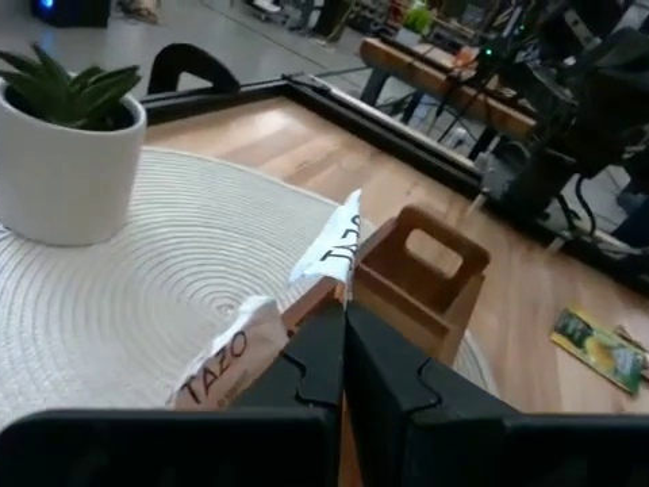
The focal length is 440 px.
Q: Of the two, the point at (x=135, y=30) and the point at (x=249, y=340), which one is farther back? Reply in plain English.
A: The point at (x=135, y=30) is further away.
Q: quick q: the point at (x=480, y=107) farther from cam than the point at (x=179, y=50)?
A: Yep
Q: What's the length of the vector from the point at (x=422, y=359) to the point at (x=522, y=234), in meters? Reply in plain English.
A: Around 0.536 meters.
